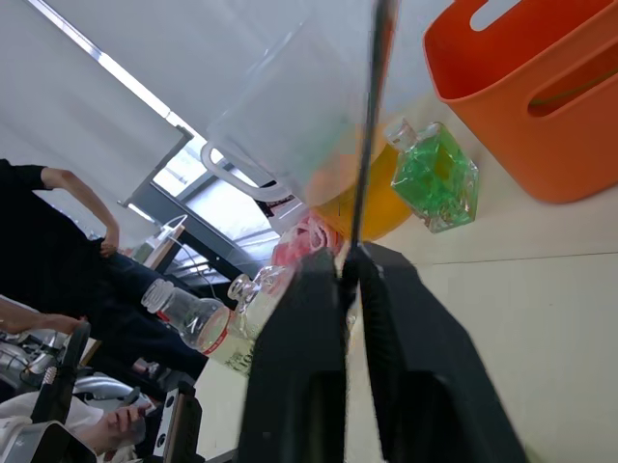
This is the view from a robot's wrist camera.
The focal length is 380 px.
Input: Can you tell how far the point at (593,161) is from the camera in meters? No need to be exact. Tell me briefly.
Output: About 0.29 m.
Input: Next, the distance between the point at (177,440) and the point at (578,393). Give it in meters. No need to be exact. Tell me briefly.
Output: About 0.25 m, straight-line.
Input: Tell me the distance between the camera and the point at (578,393). Give it in meters. No need to be exact. Tell me briefly.
Output: Looks like 0.24 m.
